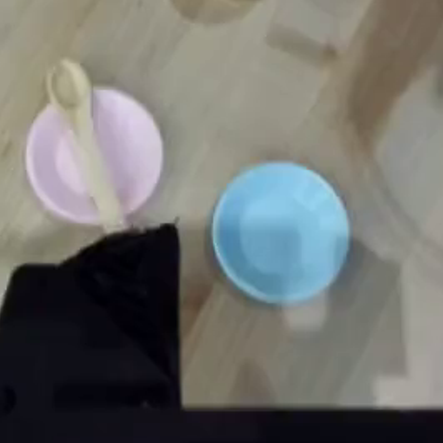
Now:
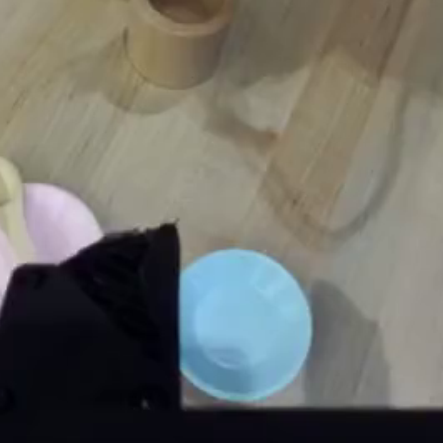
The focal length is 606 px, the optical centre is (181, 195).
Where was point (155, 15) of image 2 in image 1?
out of view
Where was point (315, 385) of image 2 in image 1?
[345, 290]
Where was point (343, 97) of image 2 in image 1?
[411, 15]
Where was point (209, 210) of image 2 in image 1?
[263, 122]
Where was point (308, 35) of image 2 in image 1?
out of view
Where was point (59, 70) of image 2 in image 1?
out of view
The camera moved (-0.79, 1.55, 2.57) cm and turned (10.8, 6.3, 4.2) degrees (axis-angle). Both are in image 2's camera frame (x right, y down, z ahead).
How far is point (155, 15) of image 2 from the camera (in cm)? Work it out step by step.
Match in image 1: out of view, so can't triangulate
Depth ≈ 32.3 cm
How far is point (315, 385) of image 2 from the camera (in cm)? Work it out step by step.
Match in image 1: (345, 290)
Lens distortion: small
With the camera's turn undone = (345, 290) rotated by (-10.8, -6.3, -4.2) degrees = (292, 398)
Shift in x = 292 - 315 = -23 px
Pixels from centre = 292 - 181 = 111 px
Depth = (focal length * move right - pixels from centre * move ahead) / shift = (606 * (-0.79) - 111 * 2.57) / (-23) = (-478.74 - 285.27) / (-23) = -764.01 / (-23) = 33.2 cm
